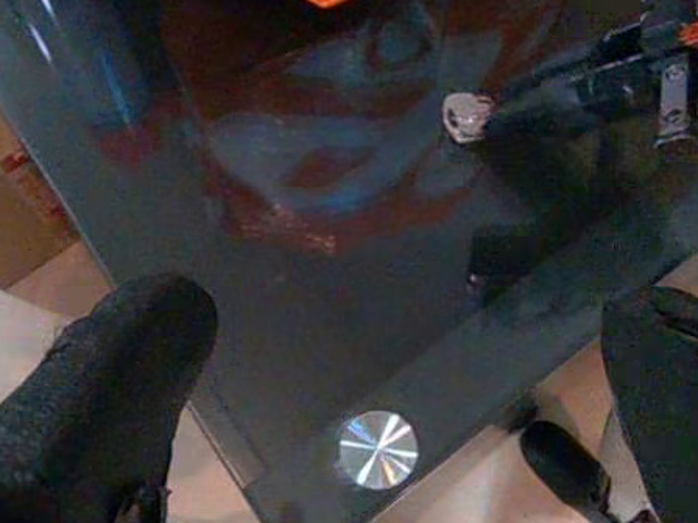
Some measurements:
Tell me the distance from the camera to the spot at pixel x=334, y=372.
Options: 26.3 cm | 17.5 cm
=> 26.3 cm
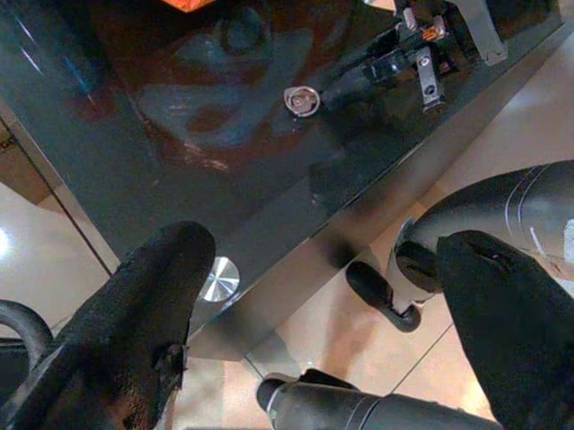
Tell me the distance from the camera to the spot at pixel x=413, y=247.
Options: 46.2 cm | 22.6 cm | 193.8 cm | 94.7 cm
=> 46.2 cm
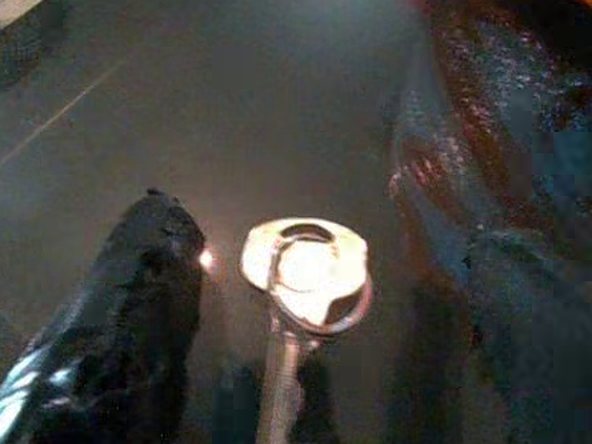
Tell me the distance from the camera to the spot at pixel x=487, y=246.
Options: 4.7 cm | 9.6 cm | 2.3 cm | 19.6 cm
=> 9.6 cm
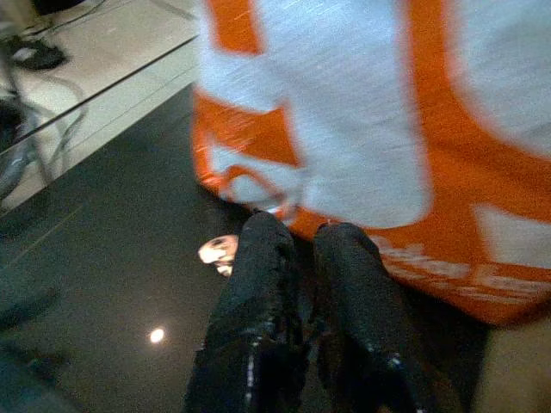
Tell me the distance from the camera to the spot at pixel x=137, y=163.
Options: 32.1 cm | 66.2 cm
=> 32.1 cm
